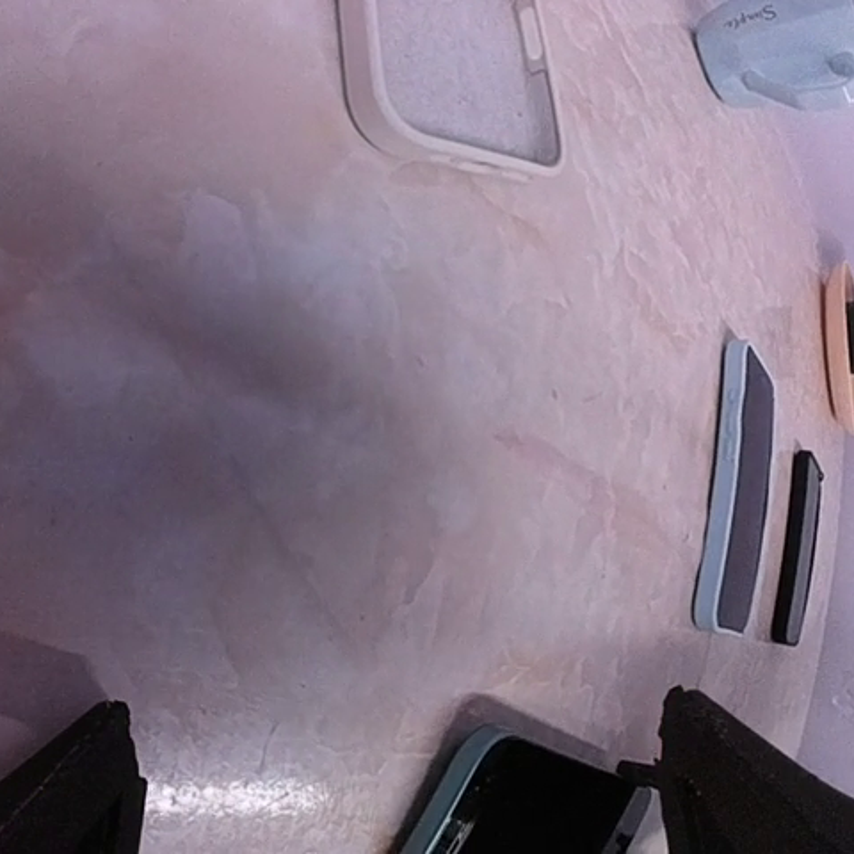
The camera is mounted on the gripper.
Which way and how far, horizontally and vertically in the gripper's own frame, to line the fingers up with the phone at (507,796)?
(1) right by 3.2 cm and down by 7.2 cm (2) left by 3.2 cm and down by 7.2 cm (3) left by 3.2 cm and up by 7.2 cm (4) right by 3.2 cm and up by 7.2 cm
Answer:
(1) right by 3.2 cm and down by 7.2 cm
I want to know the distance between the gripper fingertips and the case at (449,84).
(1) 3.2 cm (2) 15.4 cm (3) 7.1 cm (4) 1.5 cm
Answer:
(2) 15.4 cm
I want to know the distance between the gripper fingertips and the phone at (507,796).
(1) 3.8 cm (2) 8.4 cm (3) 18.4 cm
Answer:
(2) 8.4 cm
